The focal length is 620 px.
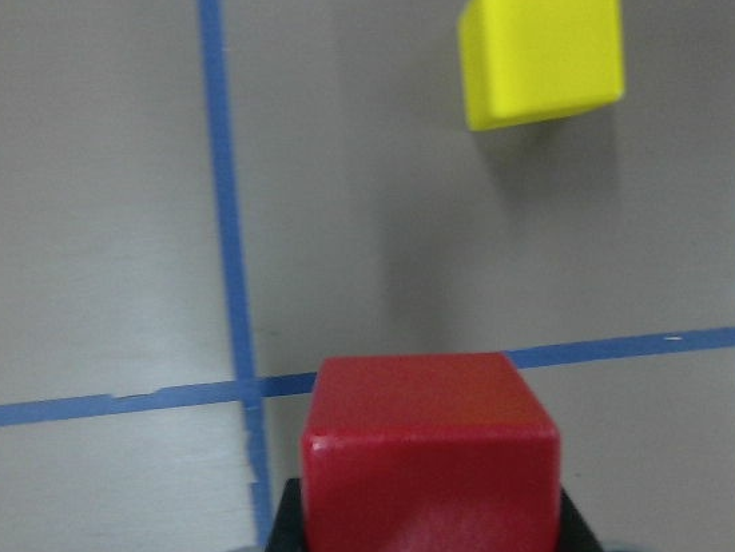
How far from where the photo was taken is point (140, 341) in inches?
10.66

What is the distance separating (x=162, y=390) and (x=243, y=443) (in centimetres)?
4.3

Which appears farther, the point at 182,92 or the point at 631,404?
the point at 631,404

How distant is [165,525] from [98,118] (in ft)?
0.599

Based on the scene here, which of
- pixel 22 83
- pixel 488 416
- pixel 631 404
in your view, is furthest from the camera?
pixel 631 404

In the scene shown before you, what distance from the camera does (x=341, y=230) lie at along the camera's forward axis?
0.876 feet

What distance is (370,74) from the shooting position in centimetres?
25.7

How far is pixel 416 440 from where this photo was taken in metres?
0.119

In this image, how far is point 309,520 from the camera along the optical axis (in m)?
0.122

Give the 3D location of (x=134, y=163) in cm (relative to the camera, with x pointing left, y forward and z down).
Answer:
(9.8, 26.0, -4.7)

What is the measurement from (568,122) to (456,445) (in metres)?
0.189

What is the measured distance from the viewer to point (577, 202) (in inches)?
10.60

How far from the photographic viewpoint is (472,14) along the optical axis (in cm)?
23.0

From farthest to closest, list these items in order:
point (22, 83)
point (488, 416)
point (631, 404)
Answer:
point (631, 404) → point (22, 83) → point (488, 416)

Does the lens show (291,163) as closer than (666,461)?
Yes

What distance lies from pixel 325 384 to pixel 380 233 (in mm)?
132

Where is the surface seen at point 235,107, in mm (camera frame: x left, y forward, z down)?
(55, 258, -70)

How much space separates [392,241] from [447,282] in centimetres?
3.0

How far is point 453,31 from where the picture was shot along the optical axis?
0.255m

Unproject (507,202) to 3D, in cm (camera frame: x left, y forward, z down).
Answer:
(-6.1, 26.8, -3.2)

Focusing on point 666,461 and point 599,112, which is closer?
point 599,112

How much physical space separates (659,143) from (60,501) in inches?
12.20

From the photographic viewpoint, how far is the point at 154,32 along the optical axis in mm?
254
